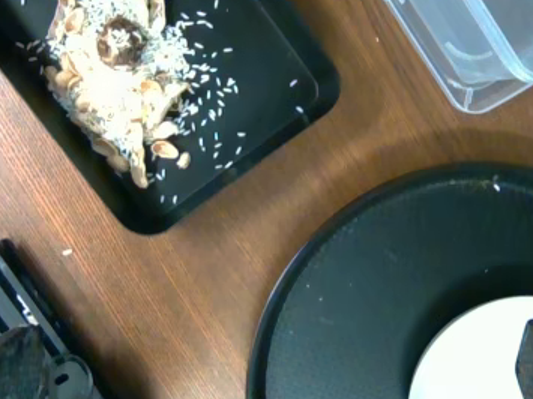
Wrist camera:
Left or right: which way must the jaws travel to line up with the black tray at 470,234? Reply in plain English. Going by the photo, right.
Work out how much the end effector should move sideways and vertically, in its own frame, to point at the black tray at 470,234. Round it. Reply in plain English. You'd move 15 cm right and 15 cm down.
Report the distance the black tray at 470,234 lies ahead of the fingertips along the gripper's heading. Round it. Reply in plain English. Still 27 cm.
